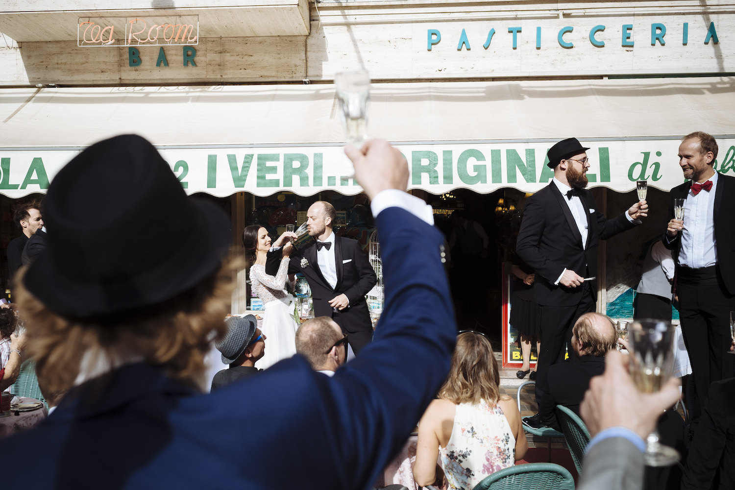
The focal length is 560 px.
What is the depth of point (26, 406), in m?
3.652
